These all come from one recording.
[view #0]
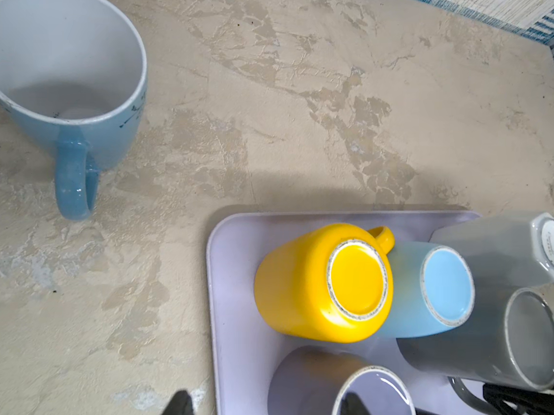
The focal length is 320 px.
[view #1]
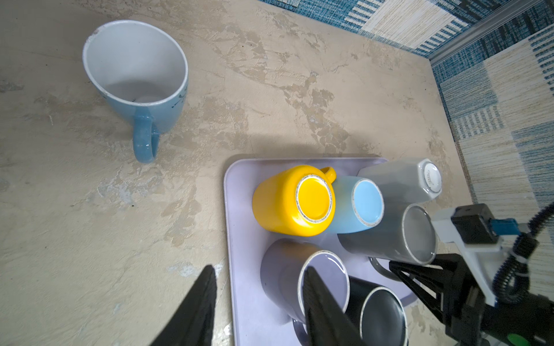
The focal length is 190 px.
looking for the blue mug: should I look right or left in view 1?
left
